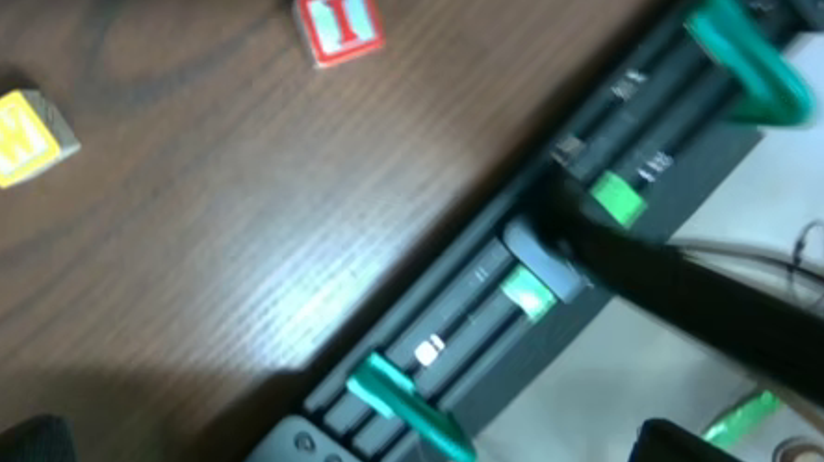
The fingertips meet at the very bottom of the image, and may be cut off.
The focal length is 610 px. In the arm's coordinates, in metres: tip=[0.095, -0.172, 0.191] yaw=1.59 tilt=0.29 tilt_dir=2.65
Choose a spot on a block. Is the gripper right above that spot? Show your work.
Block: at (17, 134)
Spot straight below the gripper: (283, 217)
Offset right in the picture ≈ -0.109 m
Offset up in the picture ≈ 0.042 m
Picture right, in the arm's axes = (cos(yaw), sin(yaw)) = (cos(1.59), sin(1.59)) = (-0.019, 1.000)
Picture up, in the arm's axes = (-sin(yaw), cos(yaw)) = (-1.000, -0.019)
Move = offset right * picture right + offset up * picture up = -0.109 * (-0.019, 1.000) + 0.042 * (-1.000, -0.019) = (-0.040, -0.110) m
Goal = tip + move = (0.095, -0.172) + (-0.040, -0.110) = (0.055, -0.282) m
Length of the move = sqrt((-0.040)^2 + (-0.110)^2) = 0.117 m
Lined up (within 0.02 m)? 0.117 >= 0.02, so no
